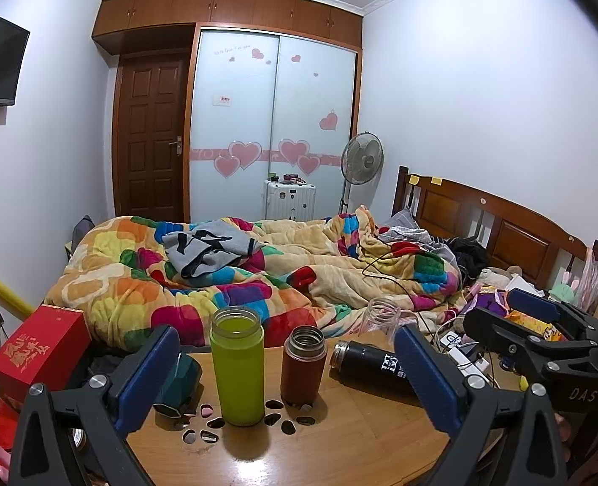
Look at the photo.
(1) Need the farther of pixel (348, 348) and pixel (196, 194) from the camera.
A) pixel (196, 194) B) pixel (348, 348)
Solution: A
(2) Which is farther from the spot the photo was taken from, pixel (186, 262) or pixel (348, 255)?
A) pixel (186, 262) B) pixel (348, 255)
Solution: B
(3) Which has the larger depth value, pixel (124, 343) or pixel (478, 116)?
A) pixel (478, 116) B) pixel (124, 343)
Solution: A
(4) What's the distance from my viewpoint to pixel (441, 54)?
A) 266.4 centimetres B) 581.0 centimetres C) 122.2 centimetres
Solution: C
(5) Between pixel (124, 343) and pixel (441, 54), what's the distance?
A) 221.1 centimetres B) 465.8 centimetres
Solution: A
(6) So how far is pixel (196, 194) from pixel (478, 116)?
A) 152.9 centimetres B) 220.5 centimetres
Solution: B
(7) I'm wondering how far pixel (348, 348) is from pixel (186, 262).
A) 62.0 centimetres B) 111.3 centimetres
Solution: A
